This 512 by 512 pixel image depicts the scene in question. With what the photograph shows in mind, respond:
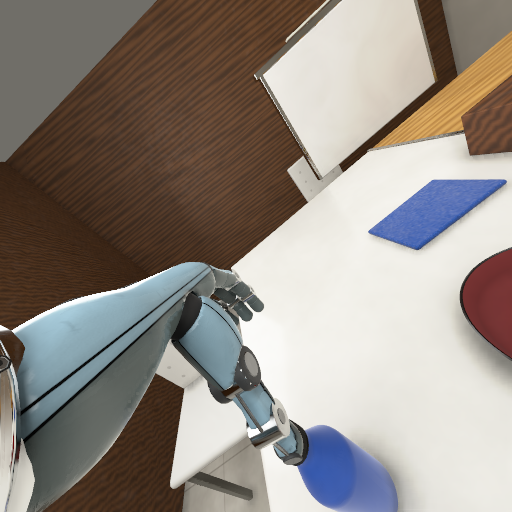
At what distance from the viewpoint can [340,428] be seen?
35.2cm

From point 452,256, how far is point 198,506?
172.3 cm

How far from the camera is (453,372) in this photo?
311 millimetres

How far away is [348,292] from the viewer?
1.794ft

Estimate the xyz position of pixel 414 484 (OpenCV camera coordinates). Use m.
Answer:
(0.211, 0.304, 0.262)

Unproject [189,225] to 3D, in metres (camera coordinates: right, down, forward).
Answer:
(-0.776, -0.356, 2.296)

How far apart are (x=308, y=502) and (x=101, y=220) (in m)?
2.62

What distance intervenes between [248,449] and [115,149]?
8.692 feet

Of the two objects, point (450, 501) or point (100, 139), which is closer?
point (450, 501)

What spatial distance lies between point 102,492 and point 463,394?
1.53 metres

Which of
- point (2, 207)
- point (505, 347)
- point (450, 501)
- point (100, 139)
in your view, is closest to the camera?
point (450, 501)

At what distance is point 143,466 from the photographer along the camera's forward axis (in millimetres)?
1126

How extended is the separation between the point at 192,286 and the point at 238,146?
7.617 ft

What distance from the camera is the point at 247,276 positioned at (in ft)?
3.35

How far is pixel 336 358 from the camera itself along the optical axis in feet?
1.45

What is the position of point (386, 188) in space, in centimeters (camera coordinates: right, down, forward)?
(51.8, -26.8, 78.1)

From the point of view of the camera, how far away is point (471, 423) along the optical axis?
0.27 m

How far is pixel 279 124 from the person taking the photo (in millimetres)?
2098

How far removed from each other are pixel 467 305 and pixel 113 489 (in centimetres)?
163.6

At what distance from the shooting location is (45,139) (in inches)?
70.70

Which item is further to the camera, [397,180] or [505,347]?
[397,180]

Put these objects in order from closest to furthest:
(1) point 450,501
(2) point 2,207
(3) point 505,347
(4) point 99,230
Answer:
1. (1) point 450,501
2. (3) point 505,347
3. (2) point 2,207
4. (4) point 99,230

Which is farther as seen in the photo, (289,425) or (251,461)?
(251,461)
